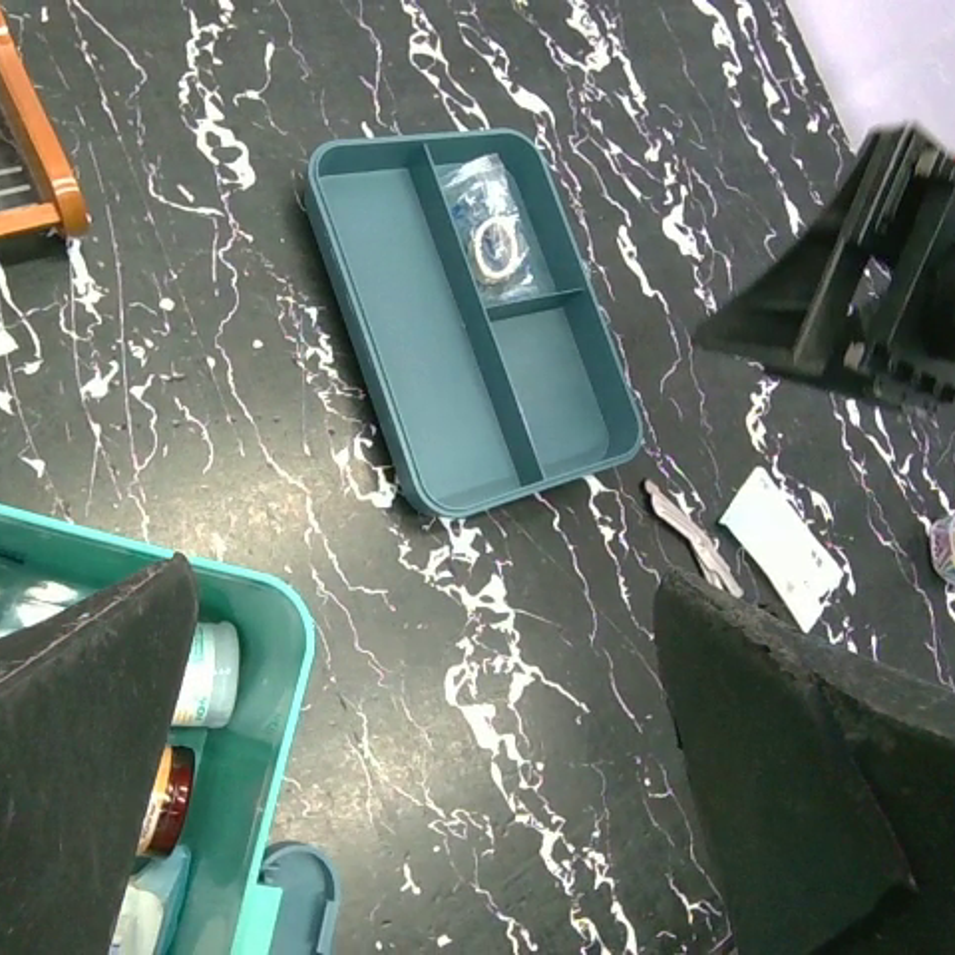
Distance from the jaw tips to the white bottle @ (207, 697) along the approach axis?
5.7 cm
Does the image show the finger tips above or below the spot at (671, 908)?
above
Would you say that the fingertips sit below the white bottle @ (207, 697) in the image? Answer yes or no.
no
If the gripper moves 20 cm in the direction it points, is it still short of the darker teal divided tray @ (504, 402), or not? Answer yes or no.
yes
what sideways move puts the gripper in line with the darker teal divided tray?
right by 4.3 cm
